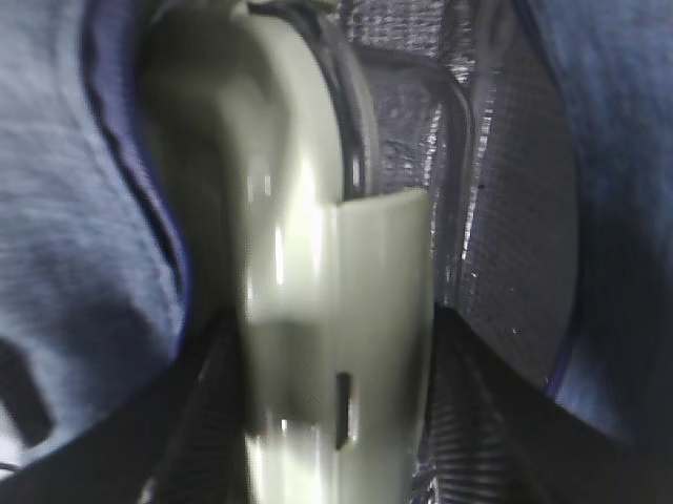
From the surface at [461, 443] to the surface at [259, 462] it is 4 centimeters.
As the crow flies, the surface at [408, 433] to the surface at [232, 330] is 4 centimeters.
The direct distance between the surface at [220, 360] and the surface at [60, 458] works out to 3 centimeters.
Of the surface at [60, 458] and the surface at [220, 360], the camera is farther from the surface at [220, 360].
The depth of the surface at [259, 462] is 10 centimeters.
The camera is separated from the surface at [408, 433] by 10 centimeters.
